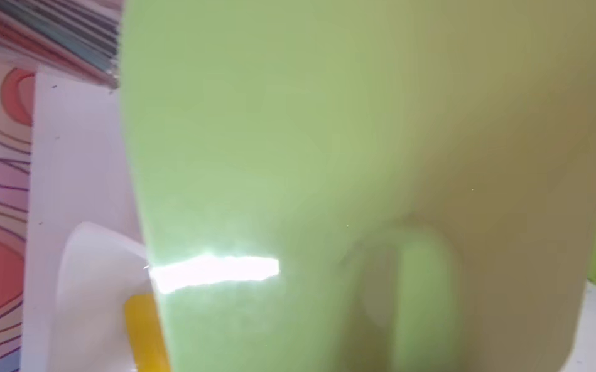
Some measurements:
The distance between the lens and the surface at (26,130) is 73.6 cm.
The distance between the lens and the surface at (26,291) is 66.6 cm.
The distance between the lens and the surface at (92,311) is 40.8 cm.
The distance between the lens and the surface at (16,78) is 72.7 cm.
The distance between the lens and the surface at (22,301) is 73.0 cm.
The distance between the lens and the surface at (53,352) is 39.8 cm.
